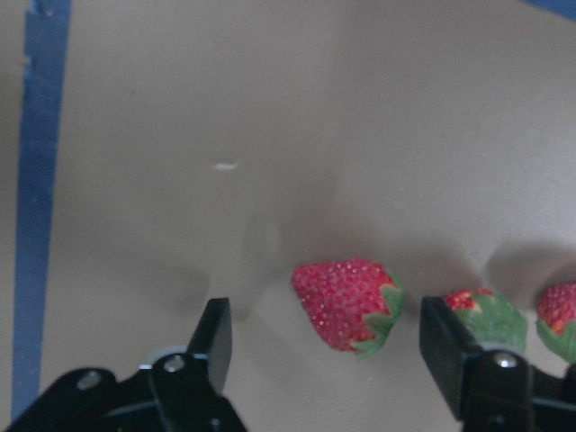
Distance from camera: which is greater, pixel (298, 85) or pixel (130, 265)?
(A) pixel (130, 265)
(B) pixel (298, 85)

(A)

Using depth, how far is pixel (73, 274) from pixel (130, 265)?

1.9 cm

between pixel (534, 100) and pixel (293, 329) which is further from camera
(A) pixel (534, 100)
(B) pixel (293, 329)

(B)

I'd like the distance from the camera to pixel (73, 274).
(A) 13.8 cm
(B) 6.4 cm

(A)

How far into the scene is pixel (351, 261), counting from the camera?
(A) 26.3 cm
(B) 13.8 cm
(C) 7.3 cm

(B)

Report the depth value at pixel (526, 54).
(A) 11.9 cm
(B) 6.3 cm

(A)

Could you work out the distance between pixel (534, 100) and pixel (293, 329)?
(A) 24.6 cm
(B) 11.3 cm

(B)

